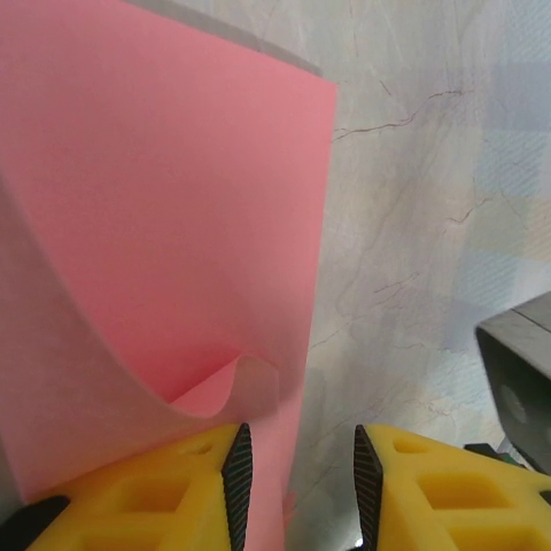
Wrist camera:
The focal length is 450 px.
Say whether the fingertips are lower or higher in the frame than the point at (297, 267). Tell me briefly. The fingertips are lower in the frame.
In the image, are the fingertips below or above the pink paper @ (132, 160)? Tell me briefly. In the image, the fingertips are below the pink paper @ (132, 160).
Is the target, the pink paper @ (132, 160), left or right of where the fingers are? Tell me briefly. Going by the photo, left.
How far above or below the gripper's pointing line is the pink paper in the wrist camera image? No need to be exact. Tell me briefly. Approximately 6 cm up.
